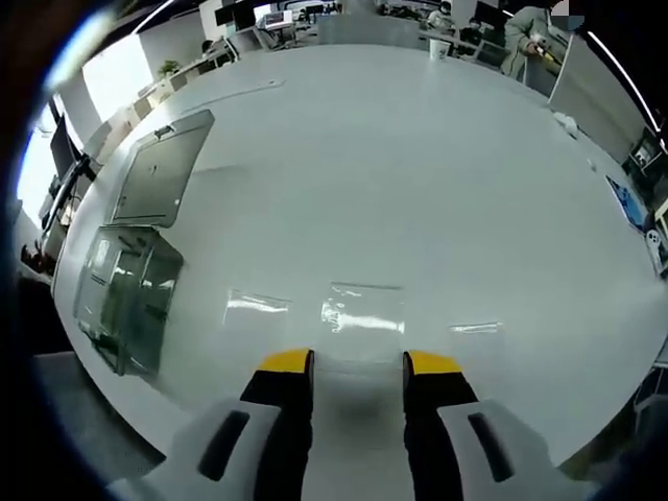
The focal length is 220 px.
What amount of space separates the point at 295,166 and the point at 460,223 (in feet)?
0.530

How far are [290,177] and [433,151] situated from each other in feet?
0.504

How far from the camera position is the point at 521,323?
0.124 meters

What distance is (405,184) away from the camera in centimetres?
18.5

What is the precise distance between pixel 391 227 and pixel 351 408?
0.130 meters

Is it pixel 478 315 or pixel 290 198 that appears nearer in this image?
pixel 478 315

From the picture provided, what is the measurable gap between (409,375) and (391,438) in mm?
62

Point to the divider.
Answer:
(163,172)

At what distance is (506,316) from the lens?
128mm

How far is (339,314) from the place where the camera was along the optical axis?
0.135 meters

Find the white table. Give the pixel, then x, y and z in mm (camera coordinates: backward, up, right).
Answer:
[418, 188], at (-183, 59, 60)

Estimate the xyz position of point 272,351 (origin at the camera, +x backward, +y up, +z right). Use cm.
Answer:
(-12.3, -6.1, -4.9)

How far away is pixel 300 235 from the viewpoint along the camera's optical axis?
162 mm

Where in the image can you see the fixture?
(123, 297)

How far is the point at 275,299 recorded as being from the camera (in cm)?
13.9

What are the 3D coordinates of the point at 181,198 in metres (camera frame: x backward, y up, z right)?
(-0.137, 0.046, -0.139)

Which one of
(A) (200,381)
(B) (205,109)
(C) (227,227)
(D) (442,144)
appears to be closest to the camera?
(A) (200,381)

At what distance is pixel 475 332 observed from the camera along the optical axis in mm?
125

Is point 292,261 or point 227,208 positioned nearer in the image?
point 292,261

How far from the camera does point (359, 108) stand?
0.260 m
